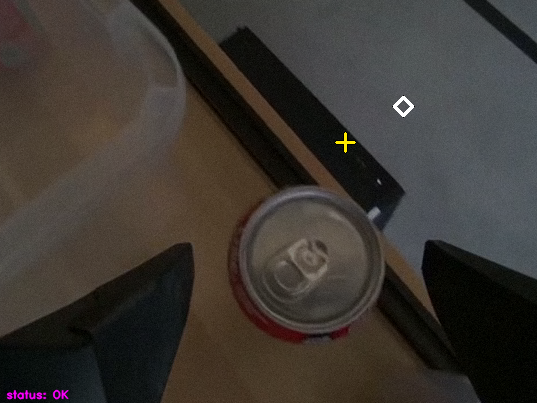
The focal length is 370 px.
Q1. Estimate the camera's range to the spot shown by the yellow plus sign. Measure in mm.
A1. about 640 mm

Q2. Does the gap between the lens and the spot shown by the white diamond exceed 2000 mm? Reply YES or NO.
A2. NO

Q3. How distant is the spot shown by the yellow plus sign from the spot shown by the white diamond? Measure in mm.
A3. about 655 mm

